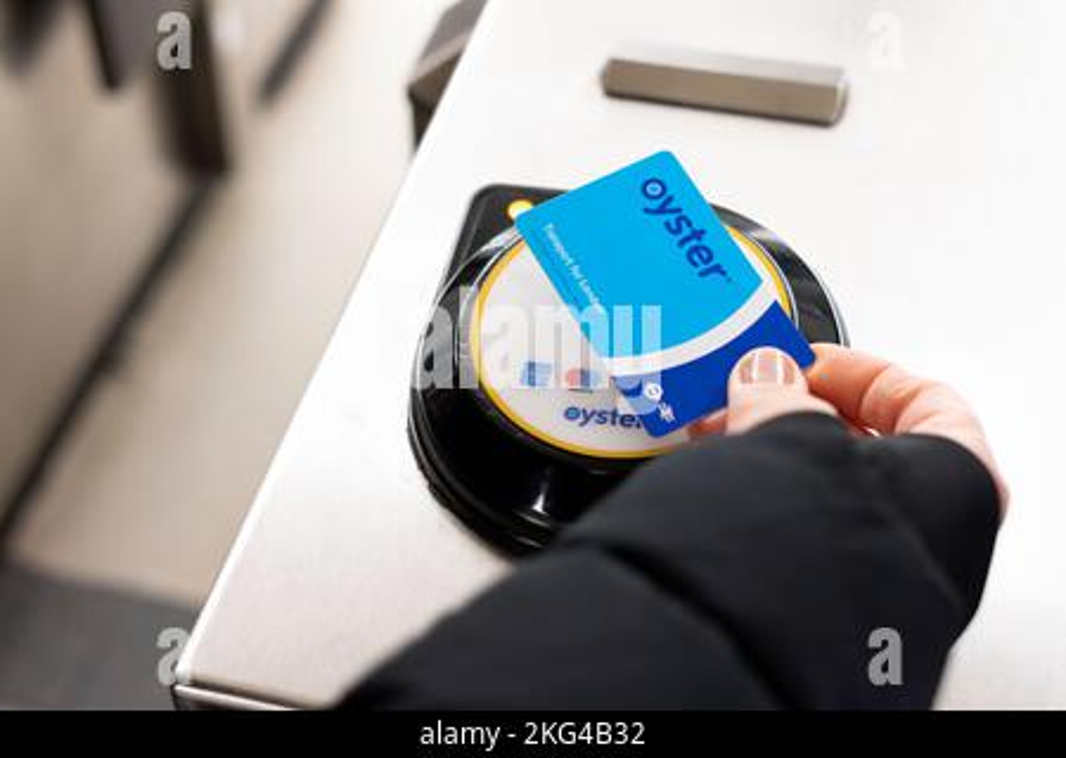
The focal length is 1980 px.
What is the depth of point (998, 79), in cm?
69.9
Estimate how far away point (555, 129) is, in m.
0.684
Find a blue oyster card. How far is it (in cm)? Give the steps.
Position in the image: (657, 287)
Edge pixels: (579, 188), (728, 377)
Size in pixels = √((728 − 579)² + (377 − 188)²) = 241 px
Physical size ≈ 6.9 cm
Distance from the camera = focal length × physical size ÷ size in pixels = 1980 × 6.9 ÷ 241 = 56.7 cm
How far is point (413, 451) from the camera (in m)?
0.594
